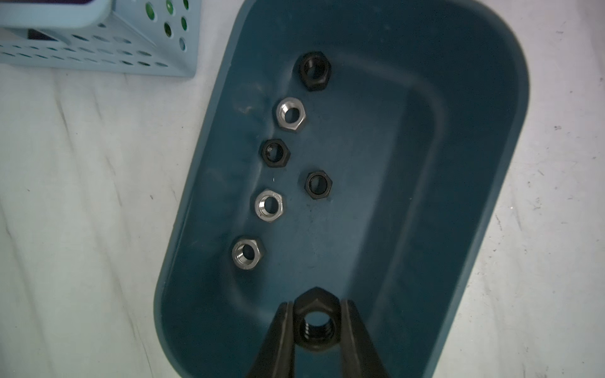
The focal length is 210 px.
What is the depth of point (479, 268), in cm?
17.5
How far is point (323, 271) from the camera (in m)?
0.18
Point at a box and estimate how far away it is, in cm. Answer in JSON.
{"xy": [490, 164], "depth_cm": 11.8}
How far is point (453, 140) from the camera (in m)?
0.15
